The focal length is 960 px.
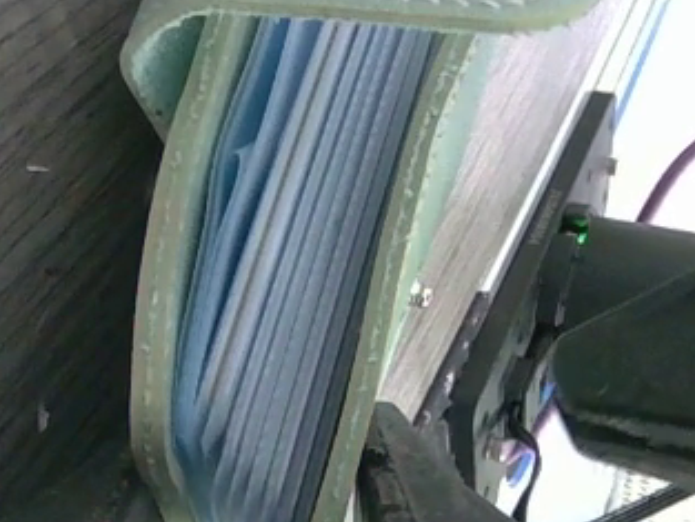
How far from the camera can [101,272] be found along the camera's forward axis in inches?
5.06

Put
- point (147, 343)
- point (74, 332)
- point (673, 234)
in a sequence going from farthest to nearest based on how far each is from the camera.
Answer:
point (673, 234) → point (74, 332) → point (147, 343)

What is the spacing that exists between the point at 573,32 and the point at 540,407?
5.97 inches

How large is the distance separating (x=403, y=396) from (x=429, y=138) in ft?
0.540

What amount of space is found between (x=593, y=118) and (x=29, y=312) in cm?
34.9

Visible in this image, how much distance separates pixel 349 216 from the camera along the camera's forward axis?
0.114 meters

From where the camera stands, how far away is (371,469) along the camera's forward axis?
0.355 feet

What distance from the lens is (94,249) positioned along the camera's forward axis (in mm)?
126

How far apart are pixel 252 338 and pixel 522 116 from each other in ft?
0.795

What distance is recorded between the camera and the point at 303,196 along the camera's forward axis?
112 mm

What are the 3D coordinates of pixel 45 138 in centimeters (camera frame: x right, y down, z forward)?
(-3.6, -1.5, 11.4)

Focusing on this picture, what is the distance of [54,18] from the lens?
111 mm

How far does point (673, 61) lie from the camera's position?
0.621 meters

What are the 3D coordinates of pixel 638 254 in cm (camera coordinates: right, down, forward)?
(10.8, -0.2, 36.9)

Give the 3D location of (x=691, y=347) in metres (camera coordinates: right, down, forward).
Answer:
(0.045, 0.012, 0.130)

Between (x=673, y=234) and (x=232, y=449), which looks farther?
(x=673, y=234)

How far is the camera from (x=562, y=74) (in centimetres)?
38.2

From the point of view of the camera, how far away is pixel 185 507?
0.110 meters

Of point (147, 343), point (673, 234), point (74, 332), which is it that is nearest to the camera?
point (147, 343)

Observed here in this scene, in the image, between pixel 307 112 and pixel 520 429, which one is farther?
pixel 520 429

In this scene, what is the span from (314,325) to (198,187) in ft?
0.068
